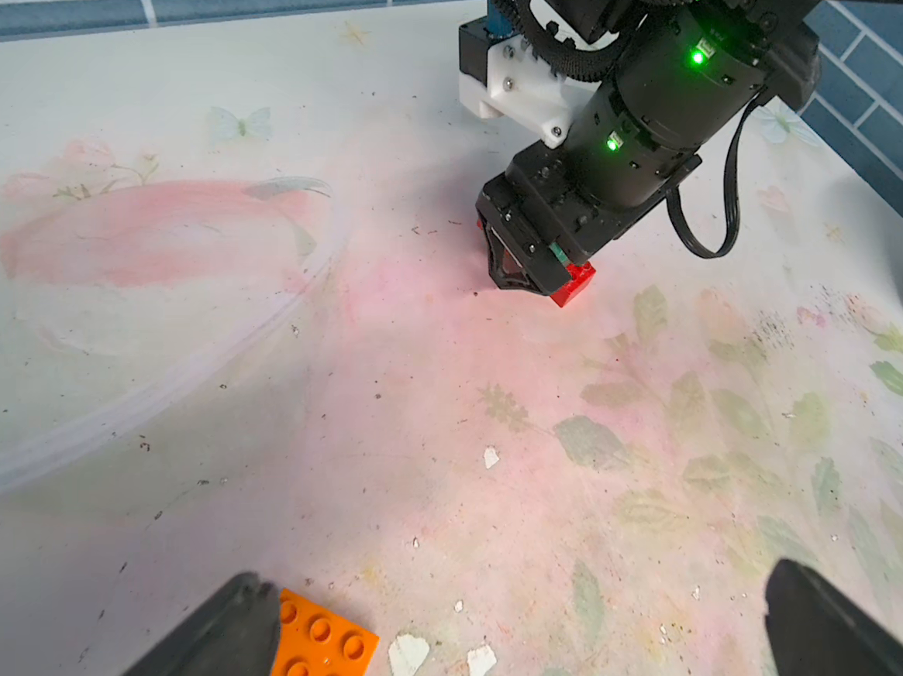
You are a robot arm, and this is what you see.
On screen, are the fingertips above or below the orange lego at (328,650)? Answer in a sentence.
The fingertips appear above the orange lego at (328,650) in the image.
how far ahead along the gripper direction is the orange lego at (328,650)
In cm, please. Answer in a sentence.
Measured along the approach axis, the fingertips are short of the orange lego at (328,650) by 6.9 centimetres.
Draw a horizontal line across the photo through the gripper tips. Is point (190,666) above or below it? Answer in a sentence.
Point (190,666) appears below the gripper tips in the photo.
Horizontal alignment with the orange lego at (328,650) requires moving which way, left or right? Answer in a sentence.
The lateral correction needed for the orange lego at (328,650) is to the left.
